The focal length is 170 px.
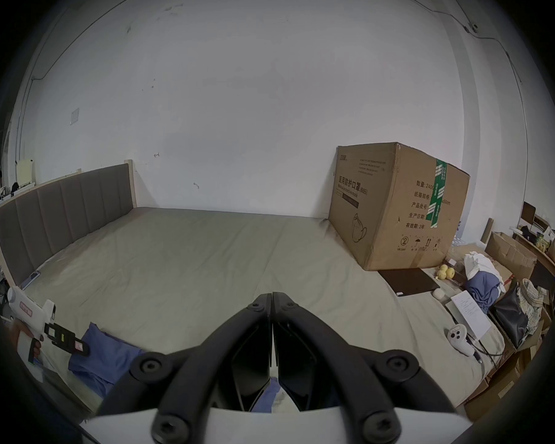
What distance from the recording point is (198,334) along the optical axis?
1.063 ft

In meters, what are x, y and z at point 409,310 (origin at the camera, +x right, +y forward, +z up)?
(0.422, 0.406, -0.285)

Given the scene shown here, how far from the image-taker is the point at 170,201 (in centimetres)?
112.1

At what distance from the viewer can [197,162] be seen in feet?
3.388

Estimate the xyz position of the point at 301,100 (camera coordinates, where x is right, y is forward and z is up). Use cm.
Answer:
(15.1, 90.5, 75.2)

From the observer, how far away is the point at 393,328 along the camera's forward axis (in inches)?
13.95

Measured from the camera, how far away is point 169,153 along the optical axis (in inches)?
39.17

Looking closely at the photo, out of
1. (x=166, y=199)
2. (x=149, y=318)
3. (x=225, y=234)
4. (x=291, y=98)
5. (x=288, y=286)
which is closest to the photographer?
(x=149, y=318)

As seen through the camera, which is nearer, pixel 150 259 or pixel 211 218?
pixel 150 259

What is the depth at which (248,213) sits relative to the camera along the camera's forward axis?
1.143m

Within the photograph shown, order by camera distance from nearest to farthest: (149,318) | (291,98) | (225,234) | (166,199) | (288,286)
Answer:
(149,318) < (288,286) < (225,234) < (291,98) < (166,199)

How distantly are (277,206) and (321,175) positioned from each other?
35.6 centimetres

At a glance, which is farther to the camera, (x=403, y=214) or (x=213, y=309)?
(x=403, y=214)

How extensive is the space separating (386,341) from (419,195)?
50.8 centimetres

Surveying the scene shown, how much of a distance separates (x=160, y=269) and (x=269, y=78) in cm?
117.3

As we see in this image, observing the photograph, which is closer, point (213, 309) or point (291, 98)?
point (213, 309)

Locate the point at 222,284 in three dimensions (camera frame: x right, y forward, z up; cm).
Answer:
(-16.8, 49.8, -19.4)

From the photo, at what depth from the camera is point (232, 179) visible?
1.084 m

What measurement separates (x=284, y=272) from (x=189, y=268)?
13.18 inches

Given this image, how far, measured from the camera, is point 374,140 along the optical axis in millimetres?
993

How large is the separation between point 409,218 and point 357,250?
264 millimetres

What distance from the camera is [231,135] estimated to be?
0.978 metres

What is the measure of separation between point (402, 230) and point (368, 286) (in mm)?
254
